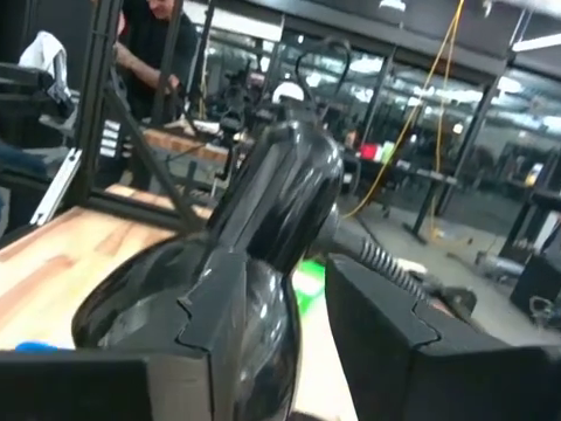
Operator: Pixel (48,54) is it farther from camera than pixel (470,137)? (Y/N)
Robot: N.
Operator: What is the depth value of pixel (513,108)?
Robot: 4.37 metres from the camera.
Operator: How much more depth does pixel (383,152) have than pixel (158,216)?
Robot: Close to 3.55 metres.
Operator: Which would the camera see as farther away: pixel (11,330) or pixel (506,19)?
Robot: Pixel (506,19) is deeper.
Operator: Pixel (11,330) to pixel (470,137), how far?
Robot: 4.85 metres or so.
